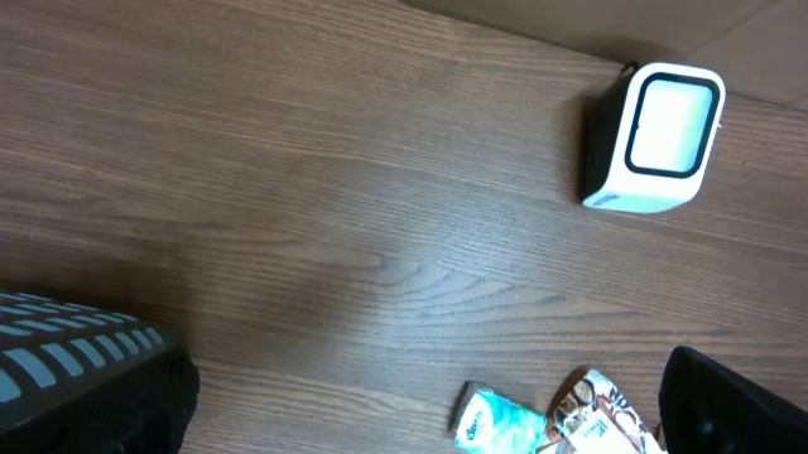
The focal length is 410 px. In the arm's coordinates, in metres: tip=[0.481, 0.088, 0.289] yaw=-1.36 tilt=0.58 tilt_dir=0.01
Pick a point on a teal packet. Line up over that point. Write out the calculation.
Teal packet: pixel (498, 428)
Where the gripper would land: (363, 297)
Gap right in the image ~ 0.119 m
Gap up in the image ~ -0.112 m
Image right, in the arm's axes = (cos(yaw), sin(yaw)) = (cos(-1.36), sin(-1.36)) = (0.209, -0.978)
Image up, in the arm's axes = (-sin(yaw), cos(yaw)) = (0.978, 0.209)
Move = gap right * image right + gap up * image up = 0.119 * (0.209, -0.978) + (-0.112) * (0.978, 0.209) = (-0.085, -0.140) m
Target = tip + move = (0.481, 0.088) + (-0.085, -0.140) = (0.396, -0.052) m
Length of the move = sqrt((-0.085)**2 + (-0.140)**2) = 0.164 m
Lined up already (within 0.02 m)? 0.164 >= 0.02, so no
